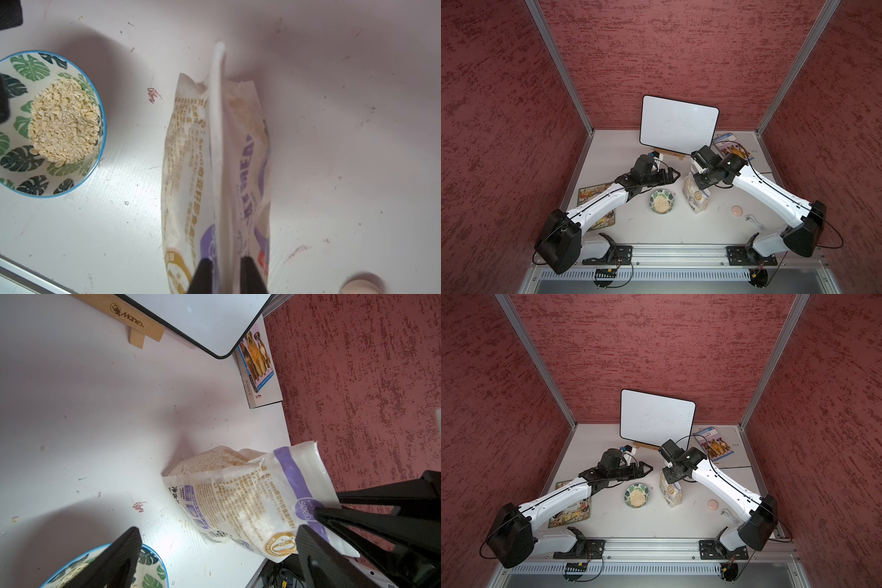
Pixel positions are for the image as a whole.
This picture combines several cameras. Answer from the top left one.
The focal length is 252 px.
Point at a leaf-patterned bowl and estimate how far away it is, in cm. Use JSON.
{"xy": [23, 158], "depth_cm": 25.0}
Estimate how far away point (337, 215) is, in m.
0.284
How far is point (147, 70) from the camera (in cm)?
27.3
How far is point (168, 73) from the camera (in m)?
0.273
